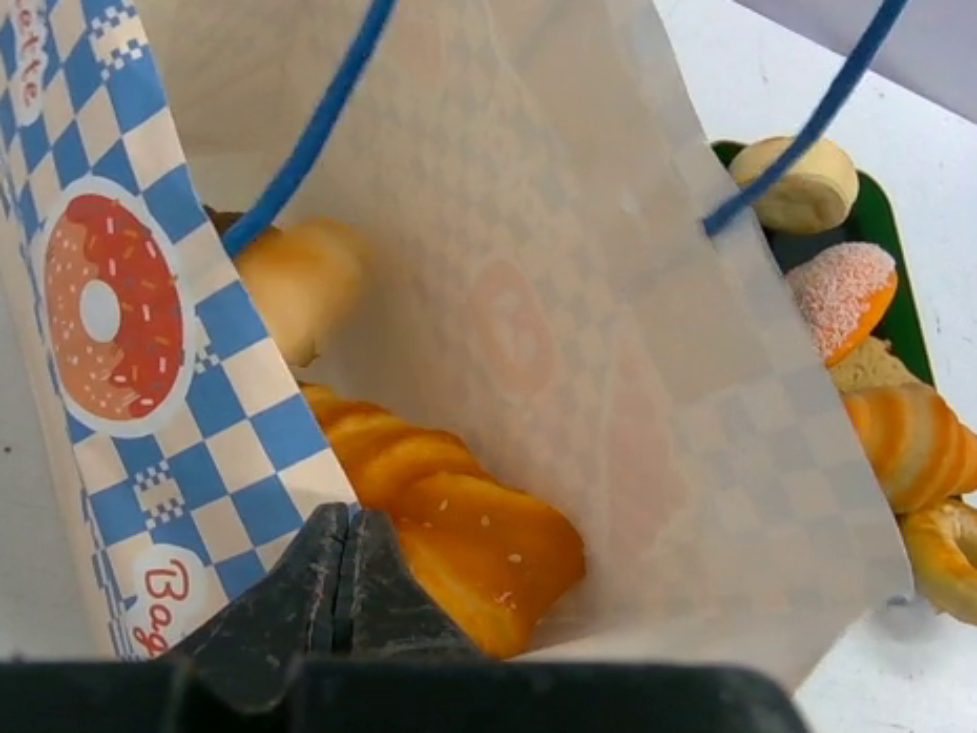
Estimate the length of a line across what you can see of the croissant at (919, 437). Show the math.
Physical size: about 7.6 cm
Edges: (895, 387), (949, 496)
Apparent size = sqrt((949 - 895)^2 + (496 - 387)^2) = 122 px
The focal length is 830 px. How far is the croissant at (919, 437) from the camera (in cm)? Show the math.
Distance from the camera = focal length * physical size / apparent size = 830 * 7.6 / 122 = 51.7 cm
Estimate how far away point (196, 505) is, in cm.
17.5
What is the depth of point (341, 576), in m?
0.107
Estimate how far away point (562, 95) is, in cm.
23.0
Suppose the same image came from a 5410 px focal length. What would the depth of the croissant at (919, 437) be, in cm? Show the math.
Distance from the camera = focal length * physical size / apparent size = 5410 * 7.6 / 122 = 337.0 cm
